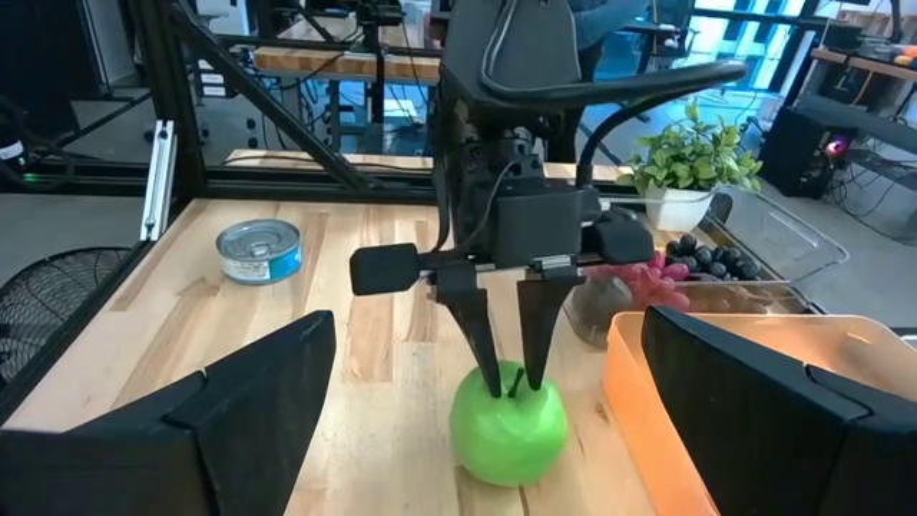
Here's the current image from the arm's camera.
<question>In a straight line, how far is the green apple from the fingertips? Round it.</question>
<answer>About 8 inches.</answer>
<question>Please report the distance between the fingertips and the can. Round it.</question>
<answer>roughly 18 inches</answer>
